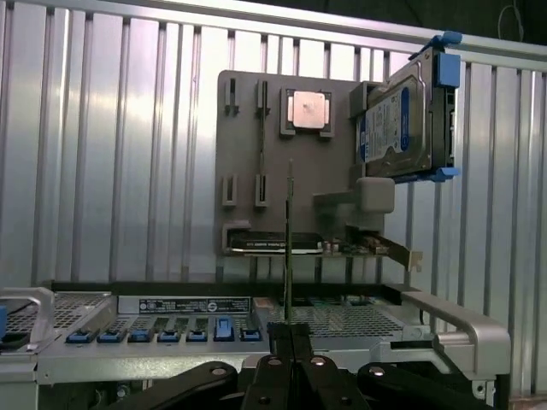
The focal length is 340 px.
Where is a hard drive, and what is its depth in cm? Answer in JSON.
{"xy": [407, 123], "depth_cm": 30.2}
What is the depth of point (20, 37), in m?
0.36
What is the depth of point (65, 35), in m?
0.37
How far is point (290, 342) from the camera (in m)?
0.13
